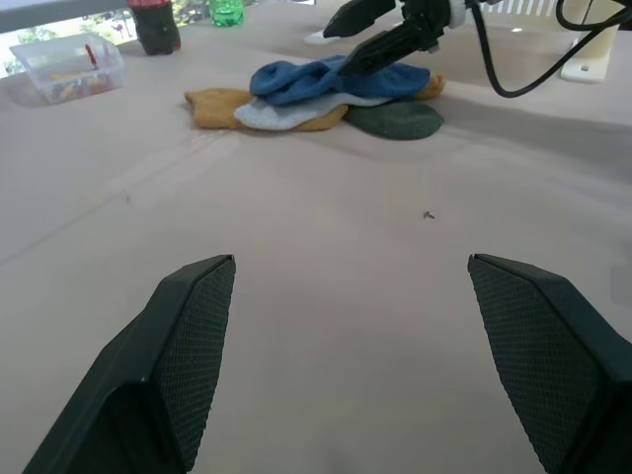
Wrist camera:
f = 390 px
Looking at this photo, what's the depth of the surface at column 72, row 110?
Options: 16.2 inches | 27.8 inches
16.2 inches
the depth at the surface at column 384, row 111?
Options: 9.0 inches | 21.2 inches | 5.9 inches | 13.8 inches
13.8 inches
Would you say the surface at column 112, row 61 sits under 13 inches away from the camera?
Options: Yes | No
No
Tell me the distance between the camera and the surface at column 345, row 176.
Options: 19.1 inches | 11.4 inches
11.4 inches
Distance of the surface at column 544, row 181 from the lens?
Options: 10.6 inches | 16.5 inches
10.6 inches
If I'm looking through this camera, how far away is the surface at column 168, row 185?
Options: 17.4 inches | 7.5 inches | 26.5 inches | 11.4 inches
11.4 inches
